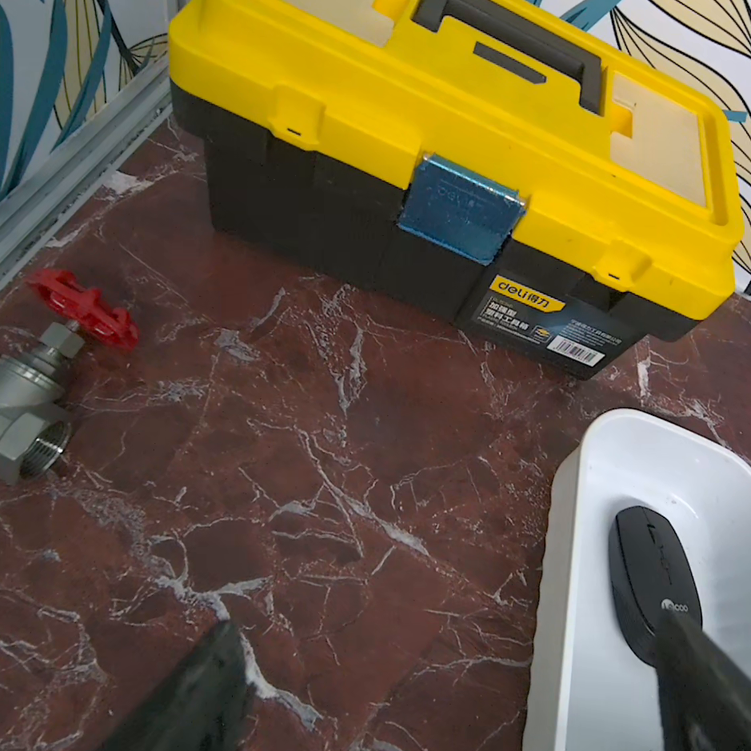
Input: Pulling the black mouse toward the side edge of the photo it's farthest from: left or right?
Output: Left.
Input: Does moving the black mouse to the image centre require increasing its x-coordinate?
Output: No.
